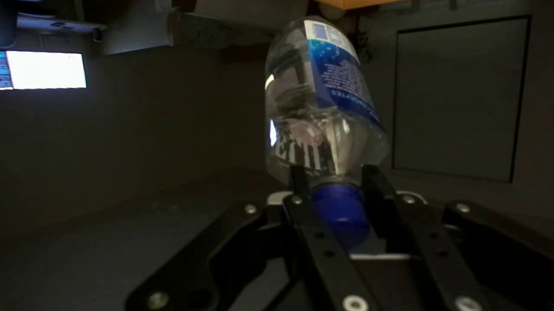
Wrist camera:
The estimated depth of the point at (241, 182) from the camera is eleven feet.
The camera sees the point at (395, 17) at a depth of ten feet.
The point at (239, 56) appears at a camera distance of twelve feet.
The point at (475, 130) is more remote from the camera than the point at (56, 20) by two feet.
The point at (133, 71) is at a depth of ten feet.
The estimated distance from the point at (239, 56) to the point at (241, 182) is five feet.
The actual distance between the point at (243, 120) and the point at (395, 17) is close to six feet.
